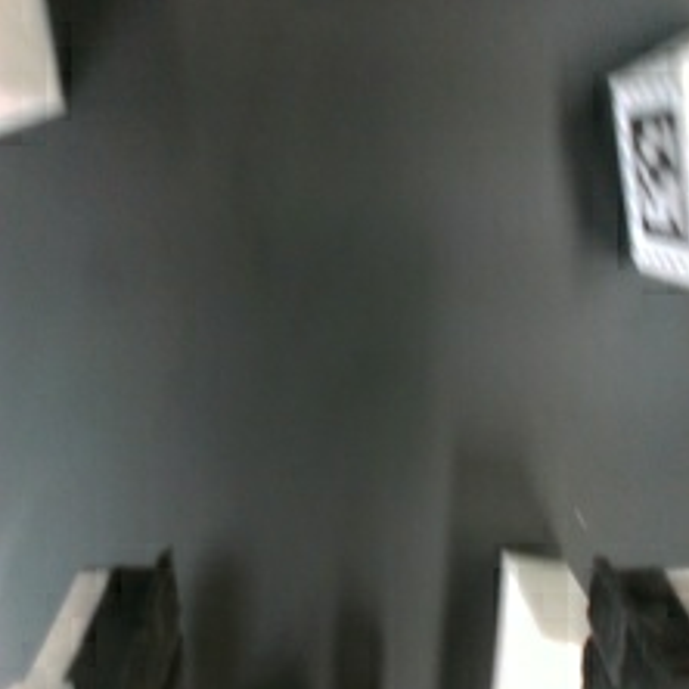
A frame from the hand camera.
Prompt: From this vantage point, how far off is the tagged block at column 650, row 153?
Response: ~13 cm

Prompt: Quick one: depth of pixel column 479, row 54?
Response: ~14 cm

Prompt: what depth is pixel column 541, row 315 at
Response: ~15 cm

Prompt: Please estimate how far the tagged block at column 650, row 153 lies from pixel column 246, row 423.
Response: ~12 cm

Prompt: Give the 3D distance separating pixel column 544, row 76 and pixel column 41, row 240.
Response: ~15 cm

